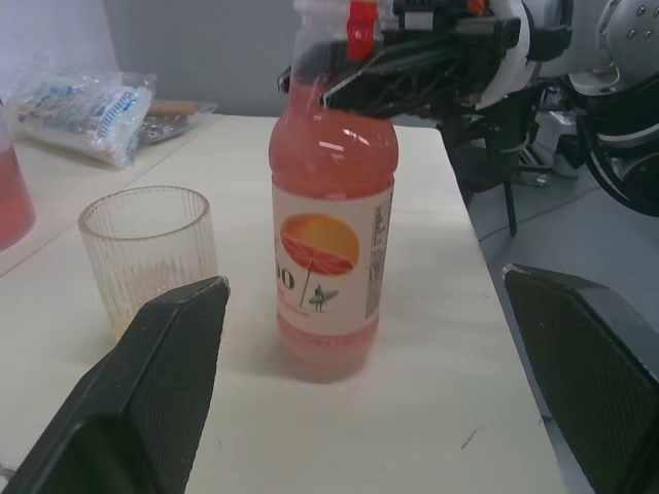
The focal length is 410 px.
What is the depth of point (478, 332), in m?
0.28
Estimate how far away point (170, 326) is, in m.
0.07
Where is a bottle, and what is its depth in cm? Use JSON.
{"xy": [333, 159], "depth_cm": 17.6}
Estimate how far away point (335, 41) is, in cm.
16.0
